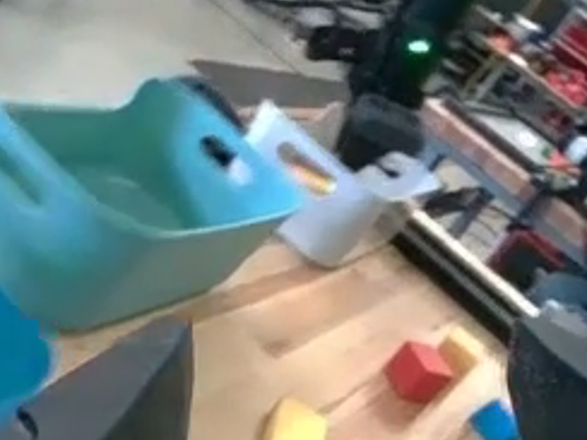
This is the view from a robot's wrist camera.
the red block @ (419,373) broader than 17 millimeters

yes

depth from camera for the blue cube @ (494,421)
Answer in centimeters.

56.2

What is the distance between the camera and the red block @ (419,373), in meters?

0.534

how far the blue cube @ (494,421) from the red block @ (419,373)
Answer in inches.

3.0

